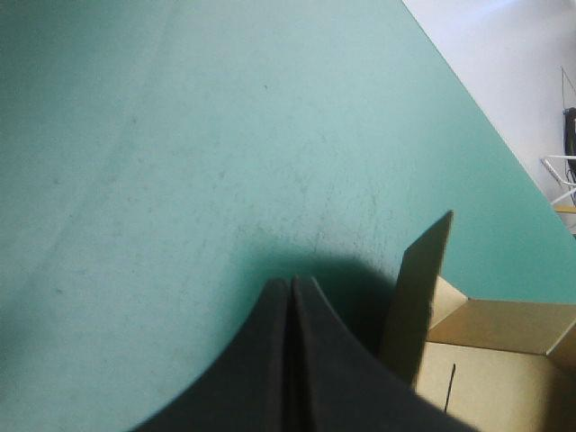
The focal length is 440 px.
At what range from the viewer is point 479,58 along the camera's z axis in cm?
253.3

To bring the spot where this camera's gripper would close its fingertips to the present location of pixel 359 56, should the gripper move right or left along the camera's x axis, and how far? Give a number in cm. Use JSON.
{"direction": "right", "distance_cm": 7.3}

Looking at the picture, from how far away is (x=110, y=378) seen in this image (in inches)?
8.48

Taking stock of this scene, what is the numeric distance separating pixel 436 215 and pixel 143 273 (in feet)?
1.12

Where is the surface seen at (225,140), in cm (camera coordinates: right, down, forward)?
(-4.0, -3.6, 29.9)

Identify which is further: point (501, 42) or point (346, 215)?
point (501, 42)

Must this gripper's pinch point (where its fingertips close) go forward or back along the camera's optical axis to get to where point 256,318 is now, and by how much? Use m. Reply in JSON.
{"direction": "back", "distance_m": 0.026}

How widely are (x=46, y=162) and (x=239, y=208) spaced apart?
0.12 m

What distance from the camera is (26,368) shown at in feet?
0.63

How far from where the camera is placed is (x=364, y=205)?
393 mm

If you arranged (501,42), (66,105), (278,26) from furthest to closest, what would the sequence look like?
(501,42) > (278,26) > (66,105)

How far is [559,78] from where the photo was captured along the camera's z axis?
3668 mm

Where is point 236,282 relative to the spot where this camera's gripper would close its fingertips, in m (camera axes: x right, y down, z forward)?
(-0.032, 0.024, 0.159)

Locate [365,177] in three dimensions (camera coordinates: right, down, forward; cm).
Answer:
(7.4, -1.5, 40.5)

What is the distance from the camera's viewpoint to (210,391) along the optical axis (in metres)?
0.07

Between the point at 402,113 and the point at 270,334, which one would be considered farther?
the point at 402,113

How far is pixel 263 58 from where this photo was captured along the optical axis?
344 millimetres

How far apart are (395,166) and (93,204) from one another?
30.3 centimetres

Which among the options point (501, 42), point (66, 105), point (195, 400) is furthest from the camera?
point (501, 42)

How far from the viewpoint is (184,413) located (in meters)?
0.06

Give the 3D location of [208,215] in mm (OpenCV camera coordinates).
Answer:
(-47, 13, 275)

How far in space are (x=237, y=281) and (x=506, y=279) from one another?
1.406 feet

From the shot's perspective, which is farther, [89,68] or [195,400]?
[89,68]

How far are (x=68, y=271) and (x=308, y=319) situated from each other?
162mm

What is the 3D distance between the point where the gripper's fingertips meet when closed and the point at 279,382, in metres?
0.05

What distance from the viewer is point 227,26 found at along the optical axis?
324 millimetres

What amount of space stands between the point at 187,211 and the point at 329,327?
189mm
